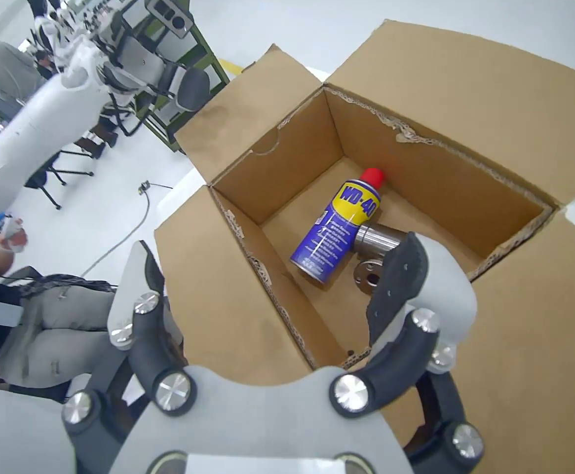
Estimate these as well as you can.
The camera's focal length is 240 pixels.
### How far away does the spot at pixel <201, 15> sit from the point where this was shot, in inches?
around 124.7 in

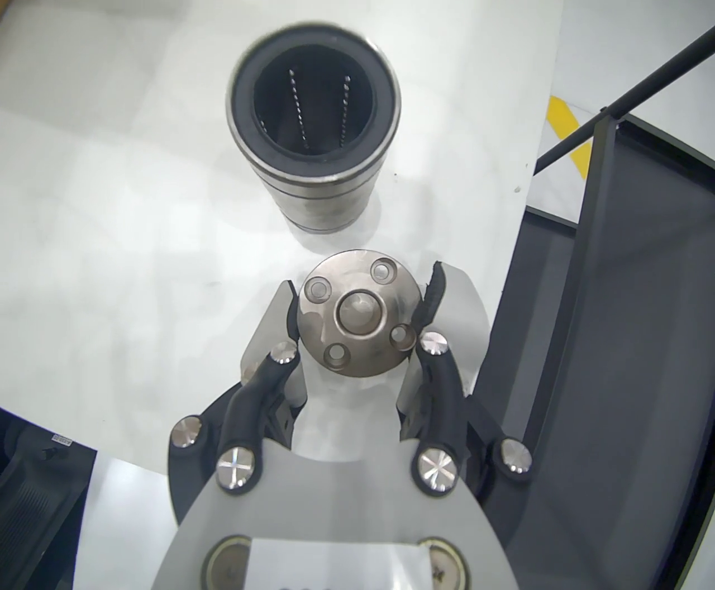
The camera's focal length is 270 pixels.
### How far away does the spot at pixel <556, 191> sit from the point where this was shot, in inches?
around 32.0 in

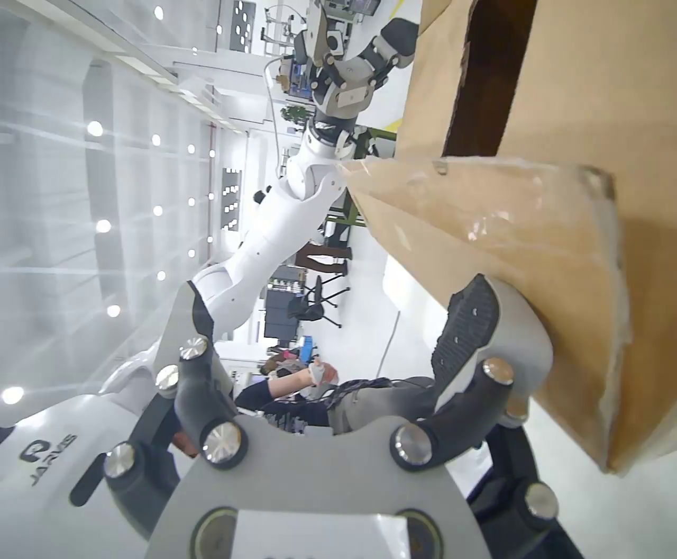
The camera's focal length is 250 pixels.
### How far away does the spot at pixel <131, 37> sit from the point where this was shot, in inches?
around 168.6 in

